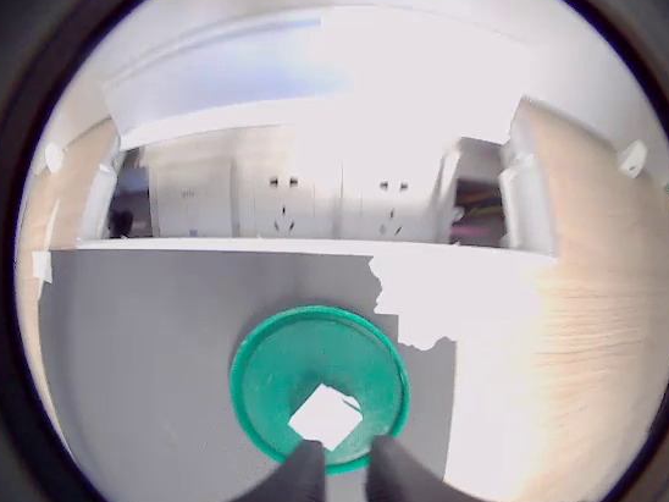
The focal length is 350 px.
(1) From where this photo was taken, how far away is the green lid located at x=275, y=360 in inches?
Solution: About 6.0 inches from the camera.
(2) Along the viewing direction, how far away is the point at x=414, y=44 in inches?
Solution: The camera is 5.9 inches from the point at x=414, y=44.
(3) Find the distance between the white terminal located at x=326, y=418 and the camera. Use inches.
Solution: The white terminal located at x=326, y=418 sits about 5.3 inches away.
